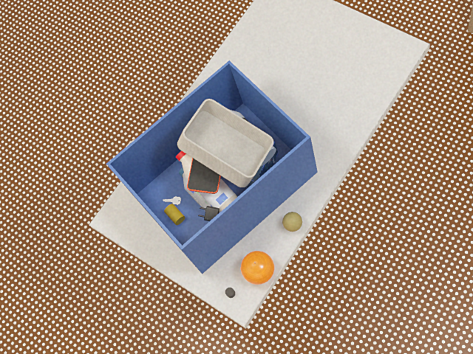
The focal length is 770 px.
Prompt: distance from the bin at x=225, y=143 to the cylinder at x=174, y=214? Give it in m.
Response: about 0.26 metres

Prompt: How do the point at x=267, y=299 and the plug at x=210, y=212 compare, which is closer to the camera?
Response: the plug at x=210, y=212

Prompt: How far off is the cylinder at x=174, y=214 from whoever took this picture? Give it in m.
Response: about 1.99 metres

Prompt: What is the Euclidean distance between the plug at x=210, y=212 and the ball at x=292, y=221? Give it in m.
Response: about 0.21 metres

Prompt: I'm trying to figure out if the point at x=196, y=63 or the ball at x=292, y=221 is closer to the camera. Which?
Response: the ball at x=292, y=221

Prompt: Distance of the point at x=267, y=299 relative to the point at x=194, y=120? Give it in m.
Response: about 1.08 metres

